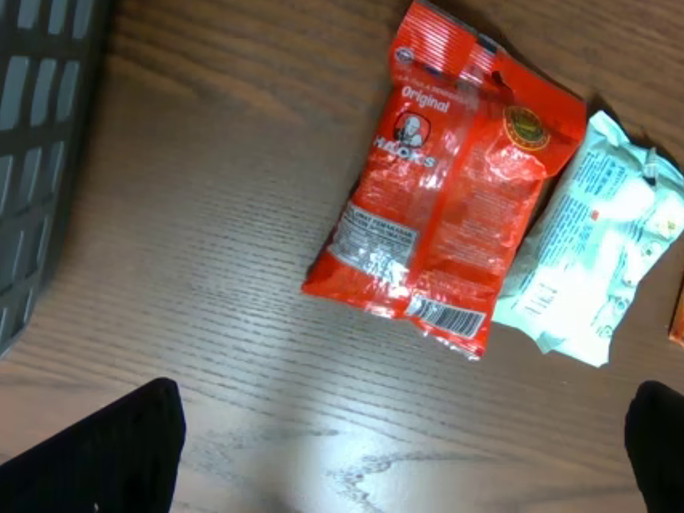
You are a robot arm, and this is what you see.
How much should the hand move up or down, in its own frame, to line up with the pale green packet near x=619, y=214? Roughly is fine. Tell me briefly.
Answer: It's 47 millimetres down in the gripper's frame.
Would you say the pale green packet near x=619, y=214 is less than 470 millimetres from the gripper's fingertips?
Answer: yes
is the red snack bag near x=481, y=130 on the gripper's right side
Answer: yes
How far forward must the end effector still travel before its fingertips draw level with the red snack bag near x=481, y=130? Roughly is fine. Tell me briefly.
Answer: Roughly 183 millimetres ahead of the tips.
